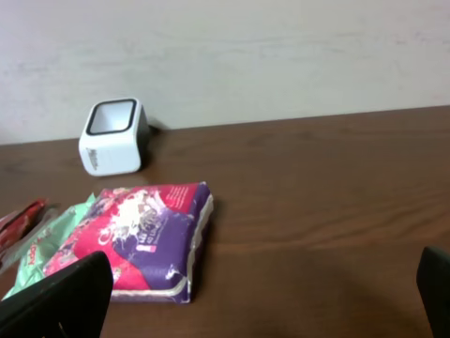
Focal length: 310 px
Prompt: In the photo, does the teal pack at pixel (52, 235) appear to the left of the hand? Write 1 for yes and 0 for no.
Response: 1

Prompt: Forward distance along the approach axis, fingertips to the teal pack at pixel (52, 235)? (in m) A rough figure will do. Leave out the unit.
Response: 0.16

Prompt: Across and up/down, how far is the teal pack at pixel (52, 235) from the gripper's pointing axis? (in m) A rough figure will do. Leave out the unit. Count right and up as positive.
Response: (-0.20, -0.11)

